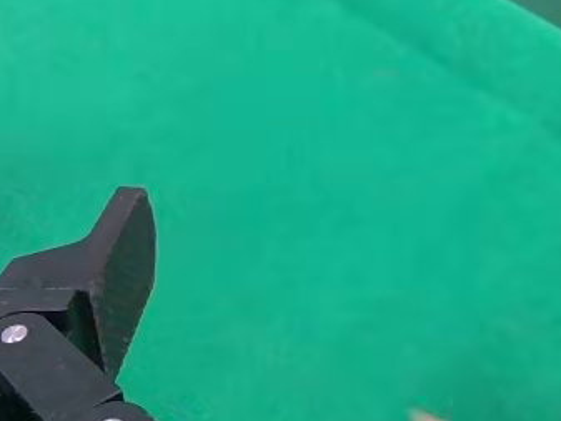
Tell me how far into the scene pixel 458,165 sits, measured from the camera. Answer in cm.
Depth: 50.5 cm.

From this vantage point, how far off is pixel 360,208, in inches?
It's roughly 20.5 in from the lens.

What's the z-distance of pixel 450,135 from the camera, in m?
Approximately 0.518 m.

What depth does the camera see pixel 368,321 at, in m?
Estimated at 0.482 m.

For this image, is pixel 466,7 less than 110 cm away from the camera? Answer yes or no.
yes

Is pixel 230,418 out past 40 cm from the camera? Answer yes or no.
yes

